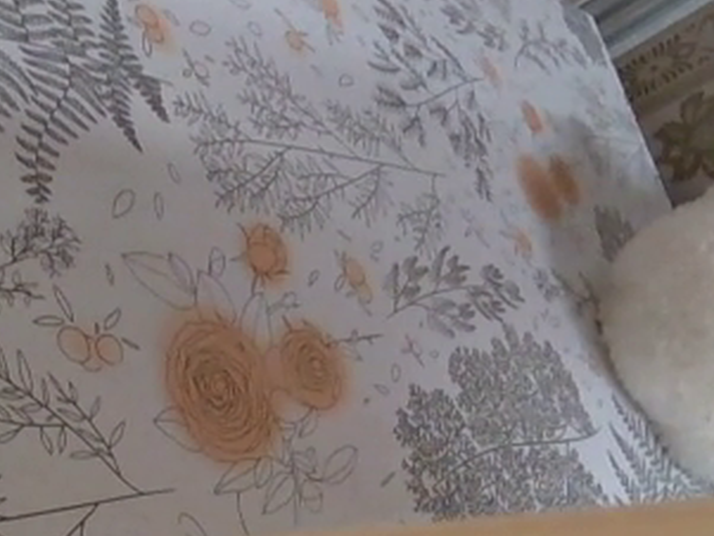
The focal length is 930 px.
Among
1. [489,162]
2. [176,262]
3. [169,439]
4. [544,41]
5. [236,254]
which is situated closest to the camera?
[169,439]

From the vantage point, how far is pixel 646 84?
76.7 centimetres

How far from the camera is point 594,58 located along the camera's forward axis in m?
0.68

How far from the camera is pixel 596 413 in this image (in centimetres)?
43.6

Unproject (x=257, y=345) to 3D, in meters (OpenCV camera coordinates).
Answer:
(-0.030, 0.023, 0.271)

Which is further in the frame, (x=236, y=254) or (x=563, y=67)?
(x=563, y=67)

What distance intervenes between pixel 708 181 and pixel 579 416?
0.37 m

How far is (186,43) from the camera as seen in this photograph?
30.7 cm

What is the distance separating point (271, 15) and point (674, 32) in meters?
0.49

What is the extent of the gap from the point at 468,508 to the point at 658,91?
0.53 m

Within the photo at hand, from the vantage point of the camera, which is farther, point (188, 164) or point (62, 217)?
point (188, 164)

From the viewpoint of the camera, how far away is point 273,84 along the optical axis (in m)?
0.34

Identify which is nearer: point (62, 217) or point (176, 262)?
point (62, 217)

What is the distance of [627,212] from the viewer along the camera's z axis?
23.32 inches

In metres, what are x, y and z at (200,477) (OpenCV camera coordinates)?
(-0.040, 0.054, 0.231)

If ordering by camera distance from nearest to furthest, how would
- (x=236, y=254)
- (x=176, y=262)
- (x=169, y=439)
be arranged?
1. (x=169, y=439)
2. (x=176, y=262)
3. (x=236, y=254)

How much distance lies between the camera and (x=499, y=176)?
46.3 centimetres

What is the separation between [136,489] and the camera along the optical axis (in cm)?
21.2

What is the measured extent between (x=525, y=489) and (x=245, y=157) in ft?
0.54

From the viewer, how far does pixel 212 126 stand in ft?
0.98

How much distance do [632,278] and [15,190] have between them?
31.2cm

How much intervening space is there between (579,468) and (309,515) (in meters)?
0.18

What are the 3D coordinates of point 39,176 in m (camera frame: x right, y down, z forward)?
(-0.081, -0.024, 0.231)
